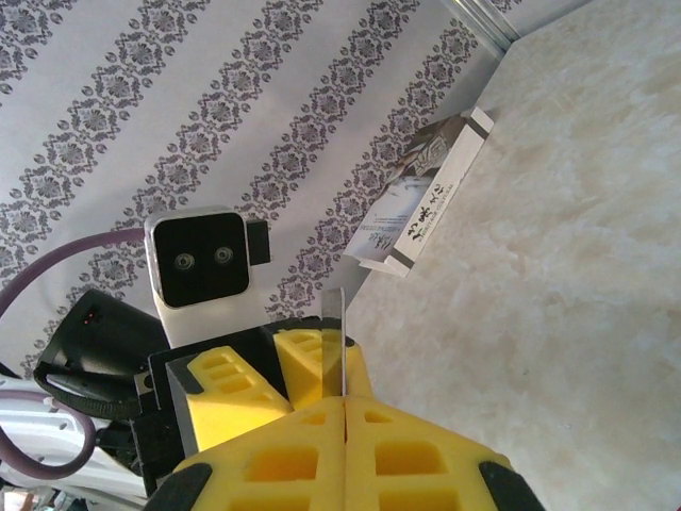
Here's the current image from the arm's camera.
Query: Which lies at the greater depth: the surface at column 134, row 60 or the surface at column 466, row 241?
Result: the surface at column 134, row 60
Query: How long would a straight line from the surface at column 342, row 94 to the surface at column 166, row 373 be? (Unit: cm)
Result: 63.8 centimeters
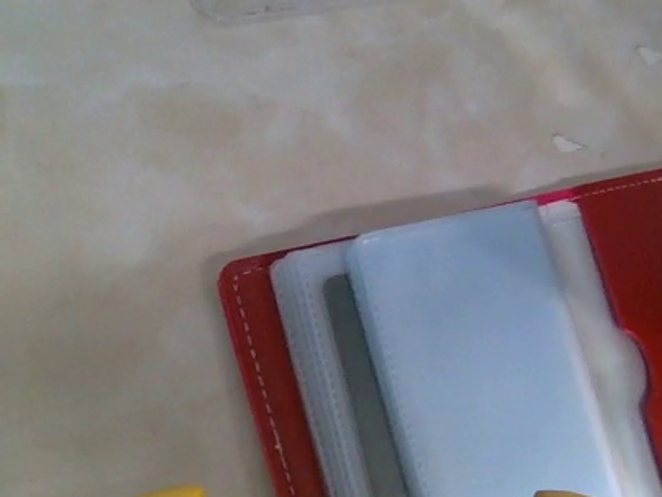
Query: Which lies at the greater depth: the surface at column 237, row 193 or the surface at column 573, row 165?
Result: the surface at column 573, row 165
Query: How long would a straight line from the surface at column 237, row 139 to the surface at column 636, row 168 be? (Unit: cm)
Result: 12.3 centimeters
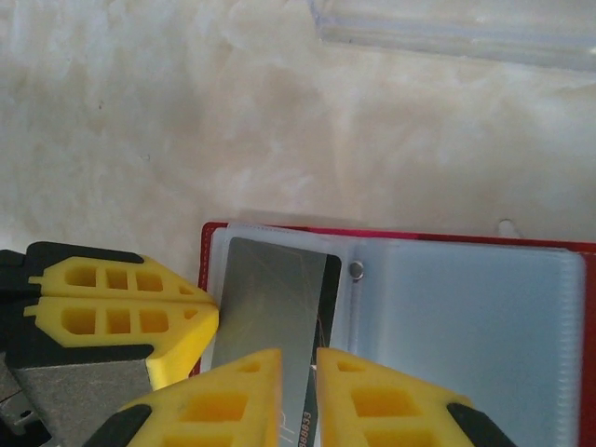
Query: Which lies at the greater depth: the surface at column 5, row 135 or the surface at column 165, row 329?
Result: the surface at column 5, row 135
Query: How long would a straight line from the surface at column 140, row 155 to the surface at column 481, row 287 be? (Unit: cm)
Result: 18.2 centimeters
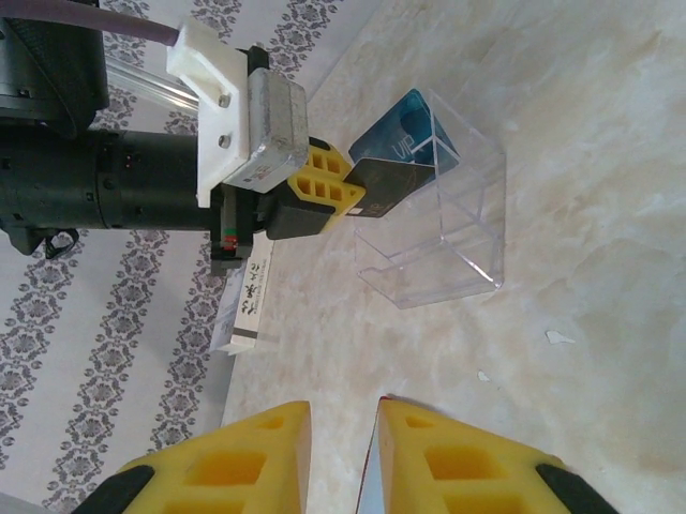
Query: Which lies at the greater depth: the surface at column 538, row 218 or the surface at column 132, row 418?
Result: the surface at column 132, row 418
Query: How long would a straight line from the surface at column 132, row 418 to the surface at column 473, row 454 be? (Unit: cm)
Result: 81.3 centimeters
